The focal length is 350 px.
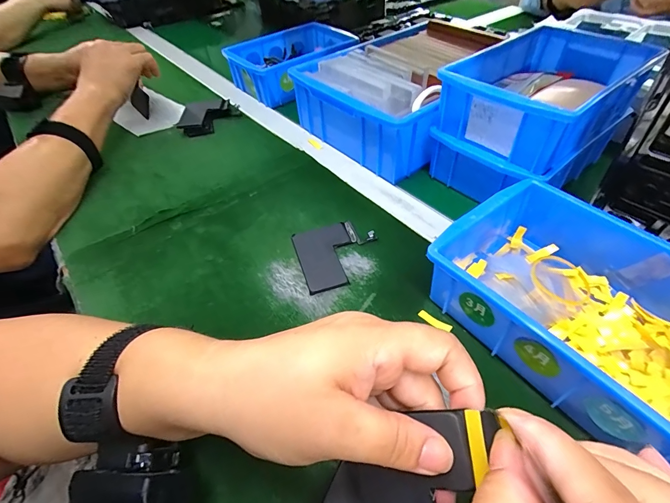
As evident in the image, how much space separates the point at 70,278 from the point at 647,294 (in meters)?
0.506

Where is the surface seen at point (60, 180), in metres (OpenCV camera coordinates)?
(-0.305, -0.079, 0.384)

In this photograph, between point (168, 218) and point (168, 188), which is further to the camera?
point (168, 188)

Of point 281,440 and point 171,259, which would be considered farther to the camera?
point 171,259

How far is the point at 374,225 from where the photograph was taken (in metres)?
0.356

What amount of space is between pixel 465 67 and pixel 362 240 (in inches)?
8.21

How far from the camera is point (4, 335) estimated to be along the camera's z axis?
21.9cm

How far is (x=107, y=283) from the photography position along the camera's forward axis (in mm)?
330

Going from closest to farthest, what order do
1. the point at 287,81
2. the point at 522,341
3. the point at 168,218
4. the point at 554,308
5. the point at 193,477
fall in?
the point at 193,477
the point at 522,341
the point at 554,308
the point at 168,218
the point at 287,81

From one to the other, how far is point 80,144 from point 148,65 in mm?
182

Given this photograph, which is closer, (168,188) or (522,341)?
(522,341)

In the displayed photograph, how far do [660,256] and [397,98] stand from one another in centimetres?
31.7

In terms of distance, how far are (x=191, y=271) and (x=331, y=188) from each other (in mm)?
180

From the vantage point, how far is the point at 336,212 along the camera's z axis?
1.226 feet

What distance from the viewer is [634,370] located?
22.4cm

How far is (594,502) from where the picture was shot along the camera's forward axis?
9.5cm

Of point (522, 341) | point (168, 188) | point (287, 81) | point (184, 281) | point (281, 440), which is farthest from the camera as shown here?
point (287, 81)

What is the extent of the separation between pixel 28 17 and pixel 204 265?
1279 millimetres

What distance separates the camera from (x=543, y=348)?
0.216m

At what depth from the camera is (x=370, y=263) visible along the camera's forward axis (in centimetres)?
33.0

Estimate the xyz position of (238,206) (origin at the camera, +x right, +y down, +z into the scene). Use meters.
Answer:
(-0.110, -0.051, 0.395)

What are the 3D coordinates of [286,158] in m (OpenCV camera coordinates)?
(-0.064, -0.124, 0.460)

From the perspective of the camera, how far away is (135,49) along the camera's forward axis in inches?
20.07
